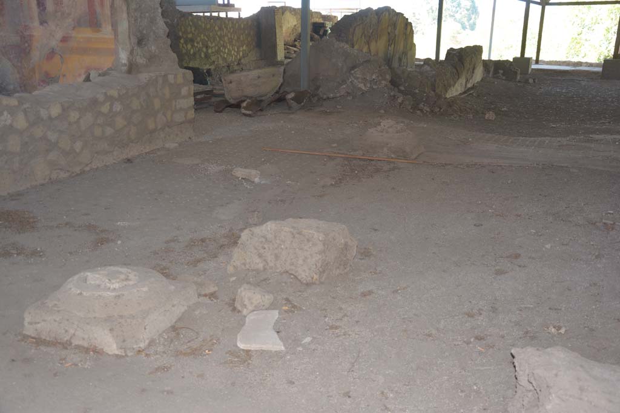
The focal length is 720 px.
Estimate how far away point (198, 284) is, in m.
4.13
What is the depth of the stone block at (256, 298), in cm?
391.6
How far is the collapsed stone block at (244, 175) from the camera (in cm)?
699.6
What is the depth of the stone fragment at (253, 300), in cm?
391.6
